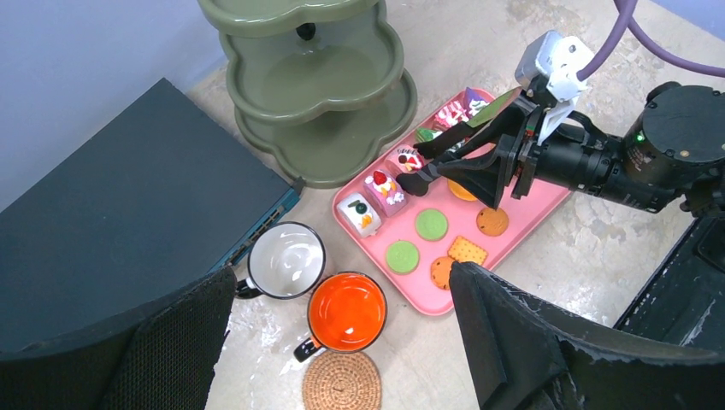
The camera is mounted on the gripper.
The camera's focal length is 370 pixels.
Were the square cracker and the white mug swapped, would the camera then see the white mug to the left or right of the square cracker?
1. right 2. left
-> 1.
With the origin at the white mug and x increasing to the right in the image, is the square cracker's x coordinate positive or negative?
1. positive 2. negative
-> 1.
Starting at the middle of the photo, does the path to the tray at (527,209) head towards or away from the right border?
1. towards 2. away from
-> 1.
